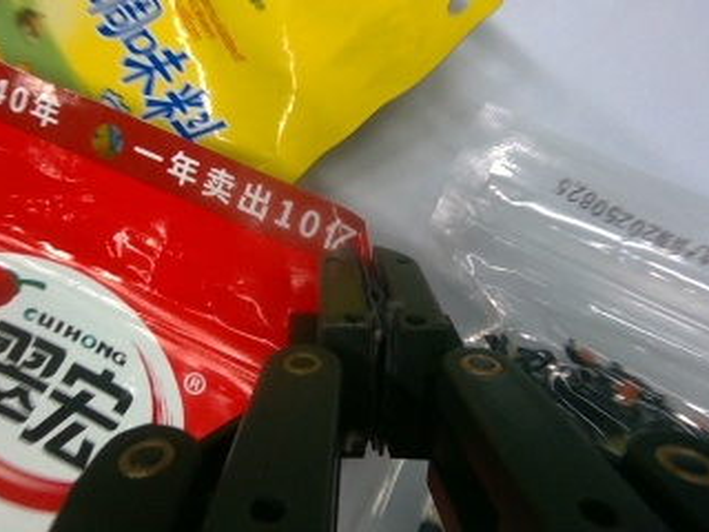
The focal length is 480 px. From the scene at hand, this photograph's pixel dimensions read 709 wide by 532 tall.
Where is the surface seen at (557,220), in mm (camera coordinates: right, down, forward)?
(58, -13, 144)

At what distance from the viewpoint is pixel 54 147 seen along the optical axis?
0.362 ft

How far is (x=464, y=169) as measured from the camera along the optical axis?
147 mm

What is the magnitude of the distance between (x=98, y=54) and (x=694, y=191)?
0.582ft

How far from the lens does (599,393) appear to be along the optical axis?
123 mm

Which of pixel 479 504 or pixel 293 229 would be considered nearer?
pixel 479 504

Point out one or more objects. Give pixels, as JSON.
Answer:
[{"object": "clear packet", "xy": [612, 275]}]

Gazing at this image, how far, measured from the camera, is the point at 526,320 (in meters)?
0.138

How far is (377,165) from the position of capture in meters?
0.147

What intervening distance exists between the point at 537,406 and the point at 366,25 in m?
0.115

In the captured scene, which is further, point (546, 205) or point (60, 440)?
point (546, 205)

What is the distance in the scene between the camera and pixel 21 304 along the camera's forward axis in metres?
0.103

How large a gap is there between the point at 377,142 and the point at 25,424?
12.6 cm

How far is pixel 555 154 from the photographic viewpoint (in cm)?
14.9

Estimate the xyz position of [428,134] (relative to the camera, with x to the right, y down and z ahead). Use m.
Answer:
(0.022, -0.040, 0.150)

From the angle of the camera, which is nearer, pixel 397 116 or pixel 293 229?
pixel 293 229

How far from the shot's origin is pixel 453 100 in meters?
0.152
